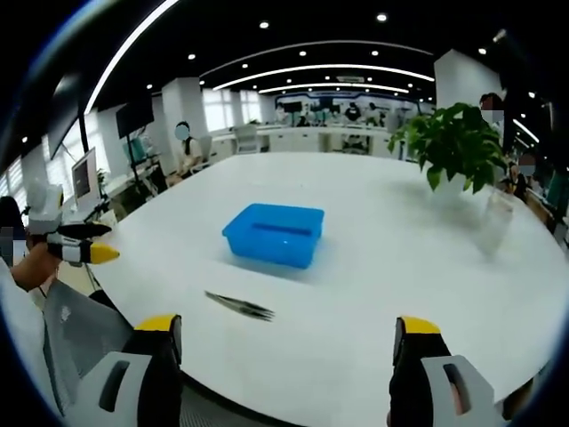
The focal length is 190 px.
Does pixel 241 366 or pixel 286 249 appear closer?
pixel 241 366

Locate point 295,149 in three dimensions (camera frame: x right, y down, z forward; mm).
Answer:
(131, -1171, 2664)

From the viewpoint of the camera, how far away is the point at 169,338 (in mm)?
73

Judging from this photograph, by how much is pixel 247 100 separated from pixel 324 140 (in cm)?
448.1

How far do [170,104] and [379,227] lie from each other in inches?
185.03

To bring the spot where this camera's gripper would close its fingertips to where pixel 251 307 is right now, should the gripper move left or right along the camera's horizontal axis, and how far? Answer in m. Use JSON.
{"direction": "left", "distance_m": 0.056}

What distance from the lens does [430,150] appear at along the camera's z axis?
384 mm

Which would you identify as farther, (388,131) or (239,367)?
(388,131)

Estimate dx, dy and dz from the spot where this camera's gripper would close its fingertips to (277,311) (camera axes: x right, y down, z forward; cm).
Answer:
(-1.7, 5.7, 12.0)

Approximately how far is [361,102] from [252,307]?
19.688 feet

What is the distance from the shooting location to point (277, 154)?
3.622ft

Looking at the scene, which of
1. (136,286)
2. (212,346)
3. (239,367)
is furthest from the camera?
(136,286)

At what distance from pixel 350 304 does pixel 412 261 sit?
158mm

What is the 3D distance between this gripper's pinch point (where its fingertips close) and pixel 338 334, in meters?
0.127

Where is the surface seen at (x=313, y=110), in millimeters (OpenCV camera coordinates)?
(808, -3540, 4922)

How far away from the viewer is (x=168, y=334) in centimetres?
7.4

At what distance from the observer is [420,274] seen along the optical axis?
0.857 feet

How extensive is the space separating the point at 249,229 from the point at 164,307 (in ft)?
0.799

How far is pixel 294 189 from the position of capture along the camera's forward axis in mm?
596

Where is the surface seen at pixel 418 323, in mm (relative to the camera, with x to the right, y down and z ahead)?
(77, 57, 80)

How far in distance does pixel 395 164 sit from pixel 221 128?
5742 millimetres

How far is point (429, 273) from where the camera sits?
258 millimetres

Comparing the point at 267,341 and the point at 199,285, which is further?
the point at 199,285

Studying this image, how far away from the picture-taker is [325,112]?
4789 millimetres

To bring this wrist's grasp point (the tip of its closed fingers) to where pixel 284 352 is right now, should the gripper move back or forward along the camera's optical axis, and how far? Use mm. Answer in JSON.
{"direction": "forward", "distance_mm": 67}

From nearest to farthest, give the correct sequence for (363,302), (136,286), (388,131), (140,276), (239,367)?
(239,367) < (363,302) < (136,286) < (140,276) < (388,131)

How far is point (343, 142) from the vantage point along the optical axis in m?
4.098
